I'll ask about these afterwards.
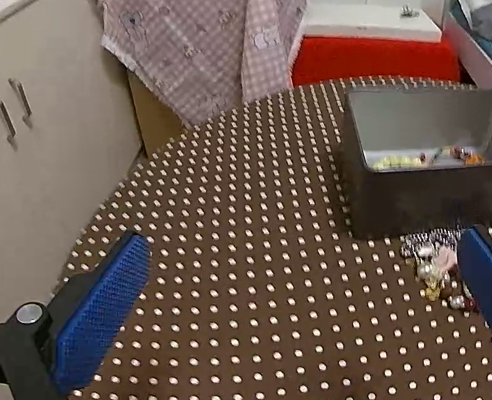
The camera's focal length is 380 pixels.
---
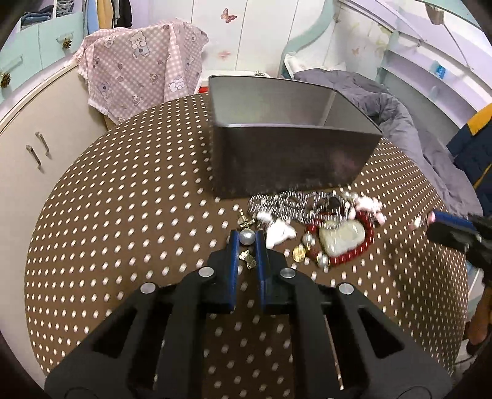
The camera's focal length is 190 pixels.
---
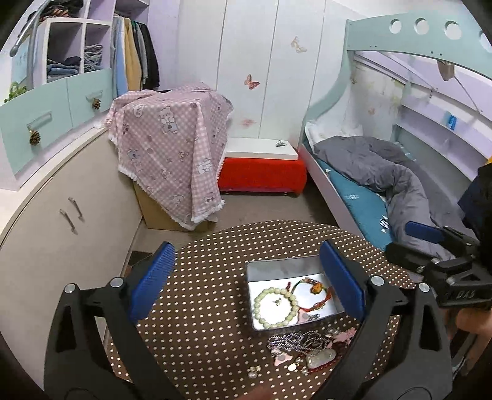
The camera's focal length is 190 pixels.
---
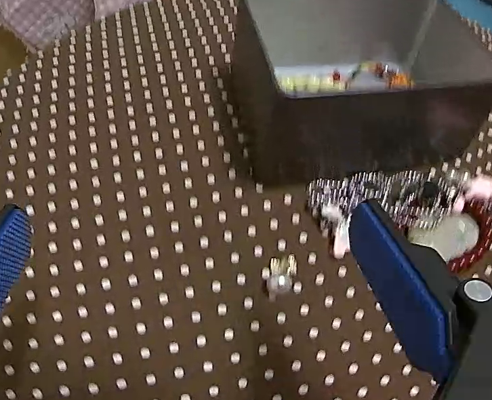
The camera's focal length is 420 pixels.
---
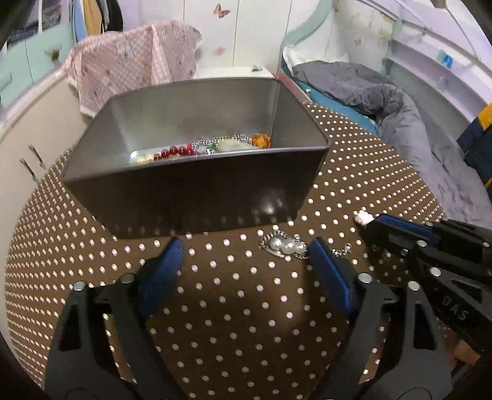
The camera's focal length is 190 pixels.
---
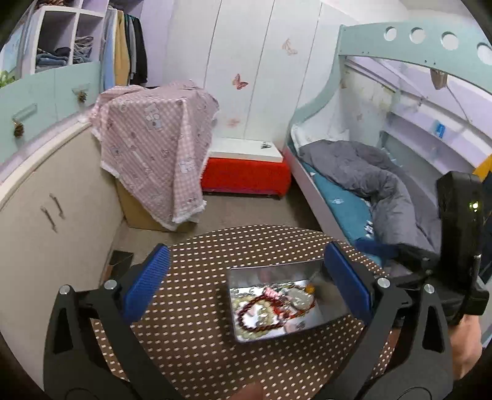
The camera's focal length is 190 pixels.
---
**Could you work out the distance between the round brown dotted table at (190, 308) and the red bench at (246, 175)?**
1240 mm

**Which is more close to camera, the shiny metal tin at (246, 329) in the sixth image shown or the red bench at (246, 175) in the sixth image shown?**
The shiny metal tin

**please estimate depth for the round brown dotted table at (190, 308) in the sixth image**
221 mm

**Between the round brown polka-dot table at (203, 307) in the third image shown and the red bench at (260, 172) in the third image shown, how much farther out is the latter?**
1195 mm

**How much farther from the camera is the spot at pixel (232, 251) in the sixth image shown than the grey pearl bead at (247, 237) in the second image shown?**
188 mm

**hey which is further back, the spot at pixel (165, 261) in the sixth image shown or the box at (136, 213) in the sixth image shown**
The box at (136, 213) in the sixth image shown

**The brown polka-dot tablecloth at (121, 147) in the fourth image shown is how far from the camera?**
225 mm

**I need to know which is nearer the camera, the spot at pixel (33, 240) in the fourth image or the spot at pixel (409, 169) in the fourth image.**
The spot at pixel (33, 240) in the fourth image

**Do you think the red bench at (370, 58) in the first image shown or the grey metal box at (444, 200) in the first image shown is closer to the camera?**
The grey metal box

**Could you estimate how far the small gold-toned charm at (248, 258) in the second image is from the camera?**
122 mm

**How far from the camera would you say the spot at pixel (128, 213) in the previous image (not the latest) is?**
93 mm

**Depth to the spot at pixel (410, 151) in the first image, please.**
316 mm

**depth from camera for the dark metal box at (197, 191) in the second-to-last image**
89 mm

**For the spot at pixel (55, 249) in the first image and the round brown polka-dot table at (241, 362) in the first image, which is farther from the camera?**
The spot at pixel (55, 249) in the first image

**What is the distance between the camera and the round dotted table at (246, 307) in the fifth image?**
97 mm

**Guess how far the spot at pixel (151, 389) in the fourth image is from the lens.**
159 mm

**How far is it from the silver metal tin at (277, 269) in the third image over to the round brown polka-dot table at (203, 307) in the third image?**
123 mm

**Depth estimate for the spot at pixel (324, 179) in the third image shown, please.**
1210 mm

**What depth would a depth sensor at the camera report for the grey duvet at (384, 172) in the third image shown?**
955 mm

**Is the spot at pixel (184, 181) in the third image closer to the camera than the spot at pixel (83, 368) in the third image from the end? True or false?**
False

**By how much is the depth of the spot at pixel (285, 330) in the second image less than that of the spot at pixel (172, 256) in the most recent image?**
192 mm

